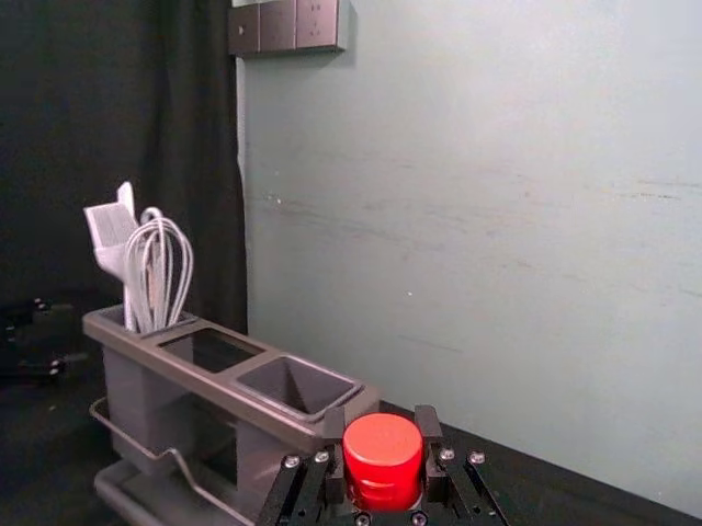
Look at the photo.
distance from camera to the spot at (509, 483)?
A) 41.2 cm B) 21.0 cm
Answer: A) 41.2 cm
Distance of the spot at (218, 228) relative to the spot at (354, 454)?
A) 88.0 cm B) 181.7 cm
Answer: A) 88.0 cm
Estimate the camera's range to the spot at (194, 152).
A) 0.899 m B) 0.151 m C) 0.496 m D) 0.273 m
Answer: A) 0.899 m
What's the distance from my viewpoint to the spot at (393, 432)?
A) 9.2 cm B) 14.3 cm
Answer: B) 14.3 cm
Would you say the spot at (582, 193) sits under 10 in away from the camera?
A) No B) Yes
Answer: A) No
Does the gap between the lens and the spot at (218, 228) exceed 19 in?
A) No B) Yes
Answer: B) Yes
